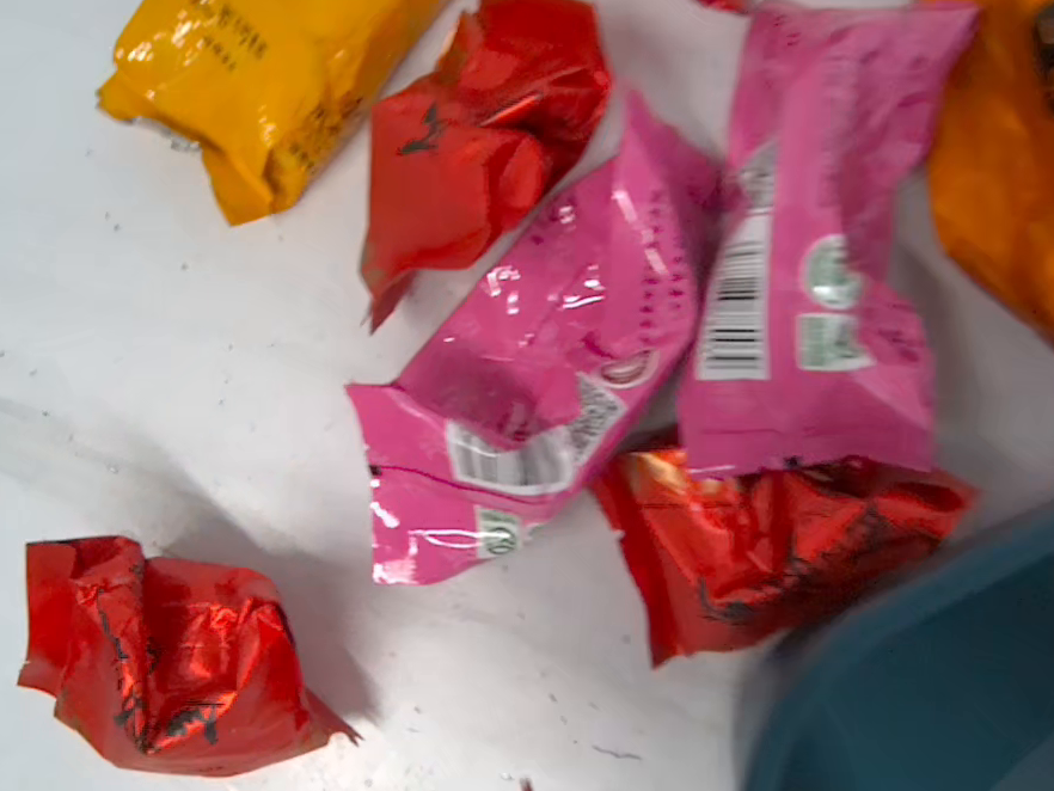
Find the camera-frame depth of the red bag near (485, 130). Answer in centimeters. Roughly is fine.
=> 18 cm
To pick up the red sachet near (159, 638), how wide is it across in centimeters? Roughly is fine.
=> 5 cm
